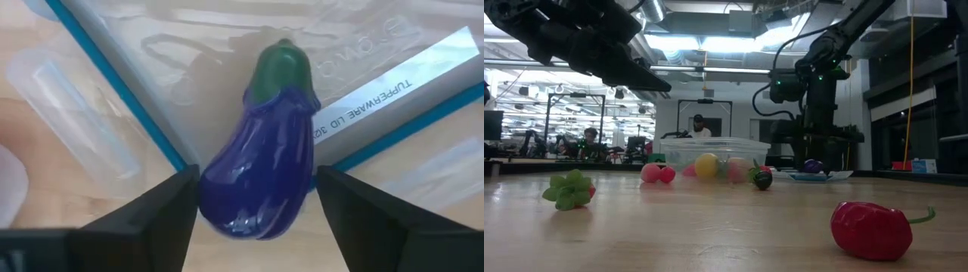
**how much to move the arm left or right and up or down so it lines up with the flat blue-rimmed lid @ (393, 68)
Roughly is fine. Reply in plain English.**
Before approaching the flat blue-rimmed lid @ (393, 68), the arm must first move 51 millimetres to the right and 46 millimetres up.

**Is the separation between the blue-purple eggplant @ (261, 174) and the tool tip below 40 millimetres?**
yes

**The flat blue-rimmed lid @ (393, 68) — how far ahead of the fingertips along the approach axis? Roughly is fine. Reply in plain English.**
Moving straight along its axis, the tool tip reaches the level of the flat blue-rimmed lid @ (393, 68) after 6 millimetres.

